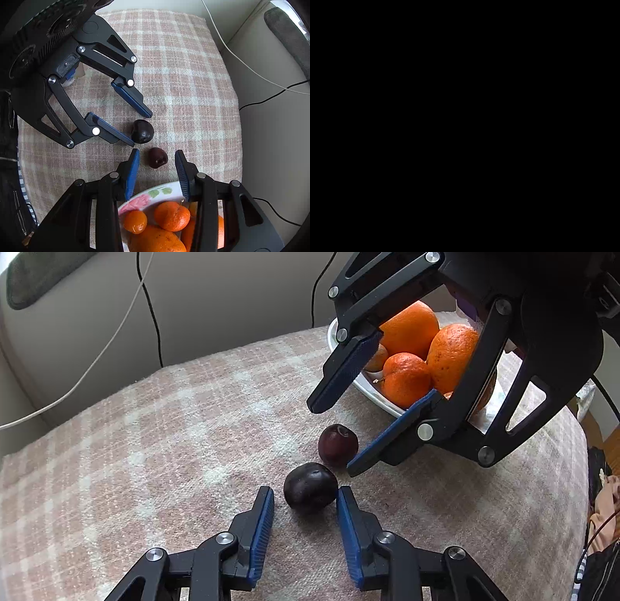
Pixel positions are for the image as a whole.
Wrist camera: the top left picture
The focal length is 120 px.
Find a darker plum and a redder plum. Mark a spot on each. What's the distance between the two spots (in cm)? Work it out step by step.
Darker plum: at (142, 131), depth ≈ 12.5 cm
Redder plum: at (158, 157), depth ≈ 12.4 cm
Gap across the image ≈ 3.2 cm
Depth gap = 12.5 - 12.4 = 0.1 cm
Straight-line distance = sqrt(gap across the image^2 + depth gap^2) = sqrt(3.2^2 + 0.1^2) = 3.2 cm
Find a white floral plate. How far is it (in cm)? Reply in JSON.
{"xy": [151, 194], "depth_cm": 10.5}
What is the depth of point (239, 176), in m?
0.150
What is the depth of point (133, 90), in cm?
12.5
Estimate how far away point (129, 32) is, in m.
0.175
